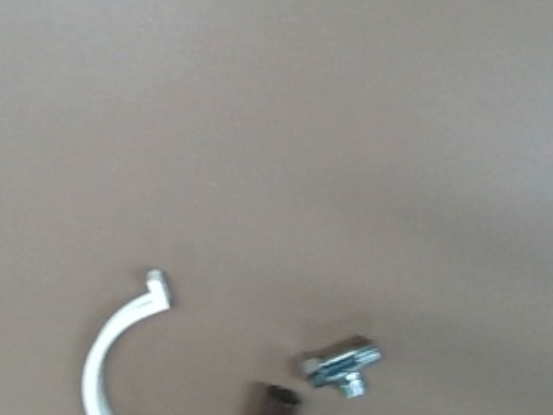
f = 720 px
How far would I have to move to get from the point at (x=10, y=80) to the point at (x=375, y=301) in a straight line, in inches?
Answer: 13.3 inches.
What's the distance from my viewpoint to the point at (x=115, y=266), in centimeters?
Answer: 57.2 centimeters.
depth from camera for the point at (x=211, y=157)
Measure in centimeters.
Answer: 55.9 centimeters.
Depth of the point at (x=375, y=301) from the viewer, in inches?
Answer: 23.1 inches.
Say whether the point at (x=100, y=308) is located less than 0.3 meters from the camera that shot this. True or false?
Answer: False.
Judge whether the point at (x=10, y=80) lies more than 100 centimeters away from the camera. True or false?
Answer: False.
